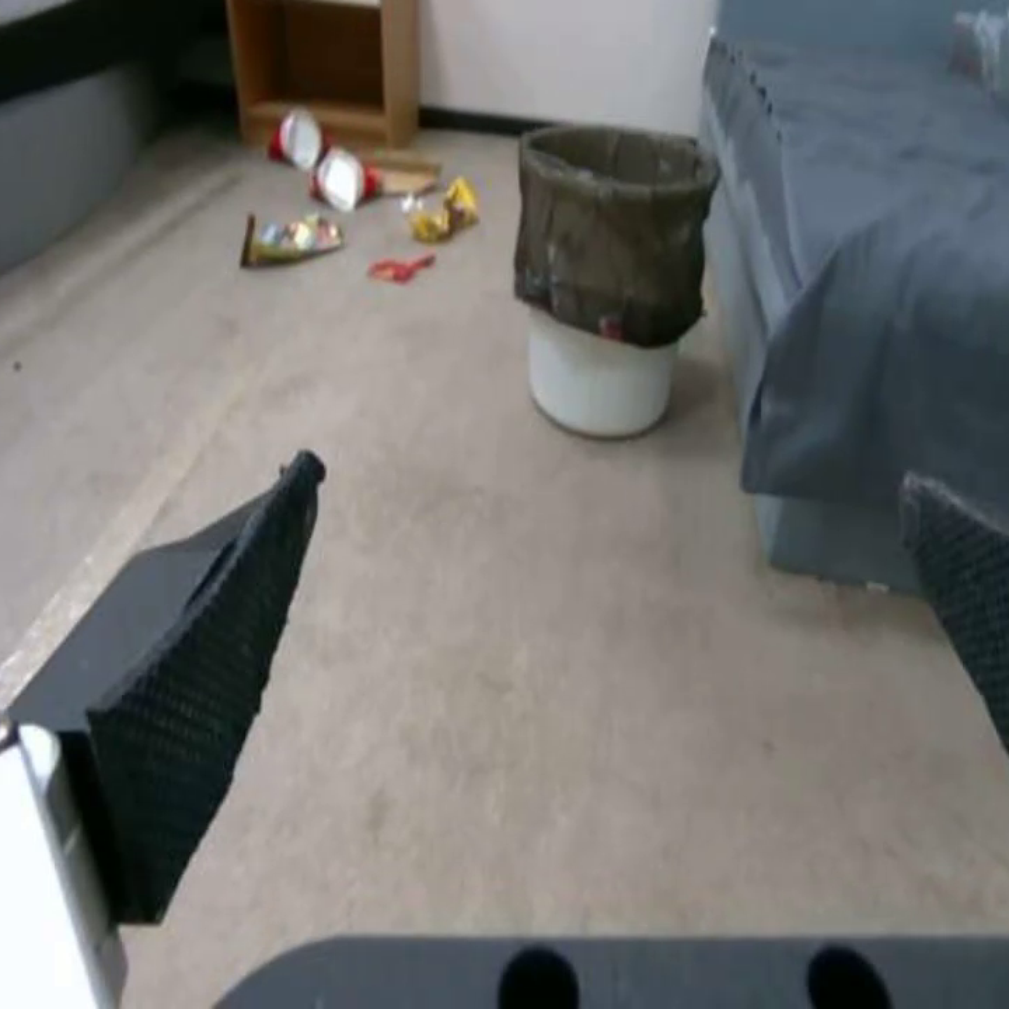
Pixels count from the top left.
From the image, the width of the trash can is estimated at 23 centimetres.
